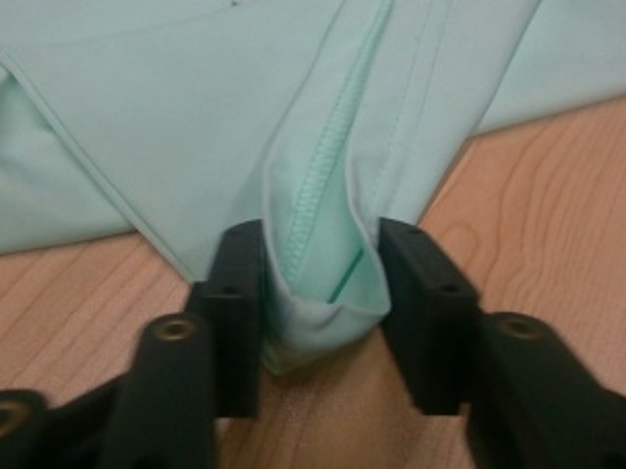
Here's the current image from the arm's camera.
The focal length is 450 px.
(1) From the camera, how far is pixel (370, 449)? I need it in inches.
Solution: 4.1 in.
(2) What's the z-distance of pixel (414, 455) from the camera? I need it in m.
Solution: 0.104 m.
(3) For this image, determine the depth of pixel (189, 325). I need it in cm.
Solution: 6.8 cm.
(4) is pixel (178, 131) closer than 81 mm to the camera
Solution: No.
